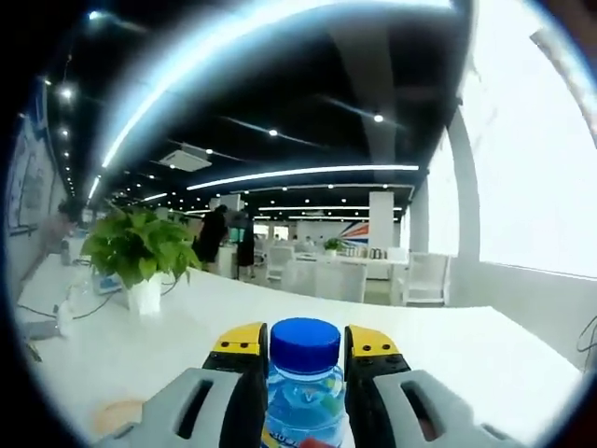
Q: Please tell me the depth of the bottle @ (304, 383) as seen from the camera. I need it in centimeters. Number only.
A: 7.7
Q: Please tell me the depth of the point at (425, 237) as seen from the camera. I need it in centimeters. Number only.
A: 396.0
Q: Can you see whether the point at (293, 118) or the point at (249, 333) is farther from the camera?
A: point at (293, 118)
Q: Compute the depth difference, the point at (230, 231) minus the point at (359, 353). I need it in centimeters. Number only.
A: 358.8
Q: Now find how far the point at (313, 335) is from the bottle @ (304, 383). I need it in centimeters. Number only.
A: 2.7
Q: please estimate depth for the point at (313, 335)
I need it in centimeters. Number only.
A: 8.9
Q: Find out if the point at (307, 345) is farther than 3.4 centimeters from the camera
True or false?
A: True
Q: Checking: how far is the point at (293, 118) from the point at (230, 231), in centimeters? Number only.
A: 236.2
